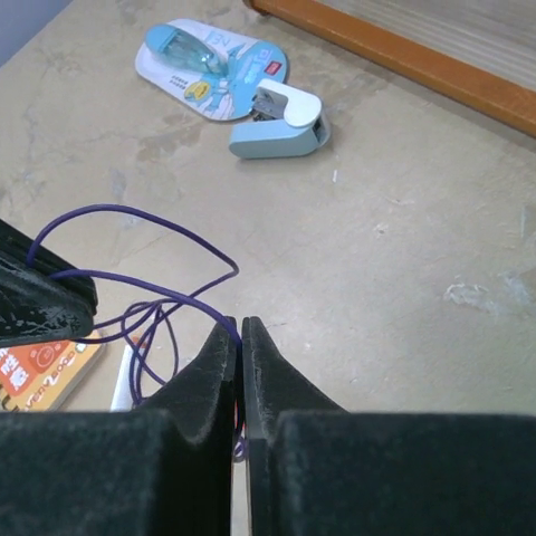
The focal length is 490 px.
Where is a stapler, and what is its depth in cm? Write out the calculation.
Pixel: (286, 131)
Edges: (272, 156), (296, 90)
Apparent span = sqrt((296 - 272)^2 + (156 - 90)^2) = 70 px
Actual span ≈ 4.6 cm
Distance from the camera = focal length * actual span / apparent span = 490 * 4.6 / 70 = 32.2 cm
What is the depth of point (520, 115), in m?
0.26
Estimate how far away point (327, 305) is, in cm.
28.7
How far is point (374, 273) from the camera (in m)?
0.28
